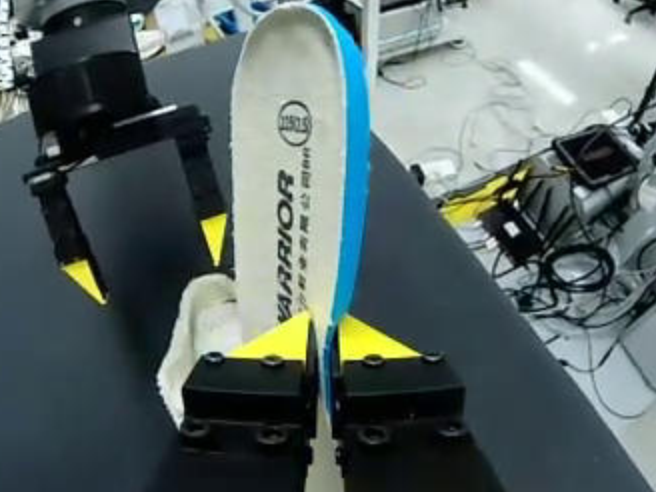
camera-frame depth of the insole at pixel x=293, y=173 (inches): 5
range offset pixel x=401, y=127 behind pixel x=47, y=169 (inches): 55
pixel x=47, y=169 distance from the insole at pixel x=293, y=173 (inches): 8
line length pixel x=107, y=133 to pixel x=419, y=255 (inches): 12
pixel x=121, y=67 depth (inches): 9
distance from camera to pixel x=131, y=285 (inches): 16
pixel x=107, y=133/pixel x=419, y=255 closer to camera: pixel x=107, y=133
